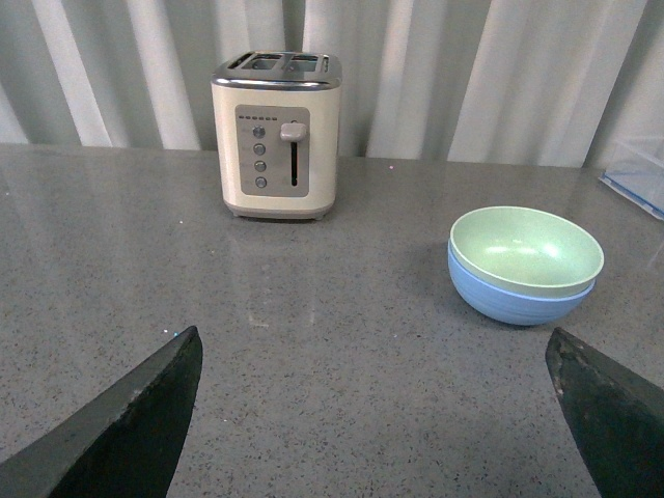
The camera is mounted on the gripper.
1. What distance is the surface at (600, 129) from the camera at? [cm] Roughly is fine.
75 cm
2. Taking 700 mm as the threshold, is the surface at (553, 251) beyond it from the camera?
Nope
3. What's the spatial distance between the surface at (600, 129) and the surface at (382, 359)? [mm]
686 mm
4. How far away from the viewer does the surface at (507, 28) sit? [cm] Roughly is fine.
65 cm
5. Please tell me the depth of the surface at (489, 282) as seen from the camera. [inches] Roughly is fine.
14 in
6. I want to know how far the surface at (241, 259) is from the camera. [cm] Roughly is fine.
47 cm
